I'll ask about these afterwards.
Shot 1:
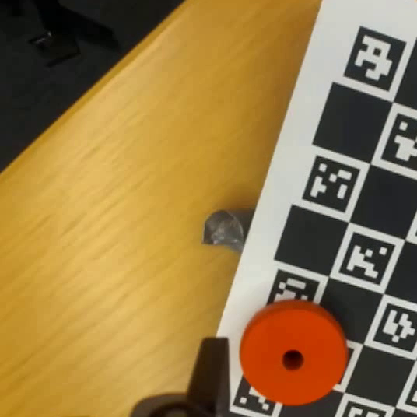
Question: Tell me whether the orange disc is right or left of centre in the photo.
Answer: right

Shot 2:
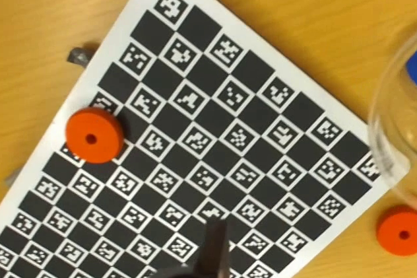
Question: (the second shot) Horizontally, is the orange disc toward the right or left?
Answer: left

